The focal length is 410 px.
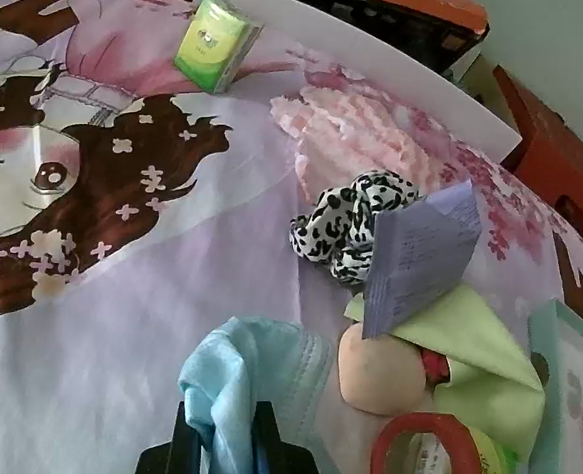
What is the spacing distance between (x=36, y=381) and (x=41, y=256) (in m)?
0.060

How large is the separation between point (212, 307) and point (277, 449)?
0.101m

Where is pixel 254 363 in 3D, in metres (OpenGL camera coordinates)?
(-0.010, -0.036, -0.113)

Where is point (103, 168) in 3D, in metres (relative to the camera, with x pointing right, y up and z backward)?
(-0.100, 0.041, -0.203)

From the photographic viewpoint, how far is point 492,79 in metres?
0.575

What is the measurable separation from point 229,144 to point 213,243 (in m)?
0.080

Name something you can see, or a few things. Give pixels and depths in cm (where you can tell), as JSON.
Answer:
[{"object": "pink fluffy cloth", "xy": [354, 134], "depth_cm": 26.9}, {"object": "green tissue pack", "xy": [215, 41], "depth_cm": 26.0}, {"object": "light blue face mask", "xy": [245, 385], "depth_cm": 10.1}, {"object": "leopard scrunchie", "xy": [354, 226], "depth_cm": 19.4}, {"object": "red ring", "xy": [427, 451]}]

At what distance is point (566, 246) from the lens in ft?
1.331

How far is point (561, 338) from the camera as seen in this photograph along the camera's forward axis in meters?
0.293

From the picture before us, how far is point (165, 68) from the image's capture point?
0.925ft

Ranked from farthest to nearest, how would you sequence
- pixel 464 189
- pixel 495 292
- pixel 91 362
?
pixel 495 292 → pixel 464 189 → pixel 91 362

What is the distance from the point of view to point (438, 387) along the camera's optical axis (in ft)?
0.657

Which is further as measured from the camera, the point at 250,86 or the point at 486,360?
the point at 250,86

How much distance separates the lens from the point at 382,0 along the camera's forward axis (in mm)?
371

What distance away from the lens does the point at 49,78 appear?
0.749 feet

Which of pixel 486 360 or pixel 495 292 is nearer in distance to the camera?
pixel 486 360

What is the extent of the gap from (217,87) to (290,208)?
115 millimetres

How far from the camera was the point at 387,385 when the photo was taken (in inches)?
7.11
